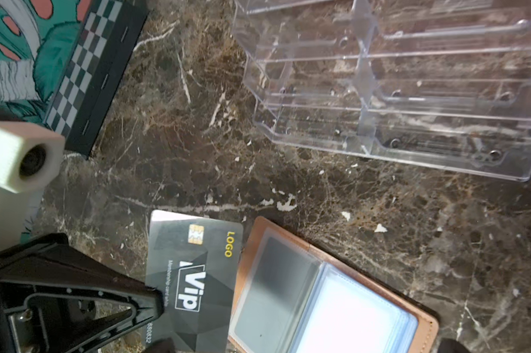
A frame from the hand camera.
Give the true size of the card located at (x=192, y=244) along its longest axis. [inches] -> Around 3.2 in long.
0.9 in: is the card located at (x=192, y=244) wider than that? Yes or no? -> yes
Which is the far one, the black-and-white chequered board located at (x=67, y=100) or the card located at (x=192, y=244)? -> the black-and-white chequered board
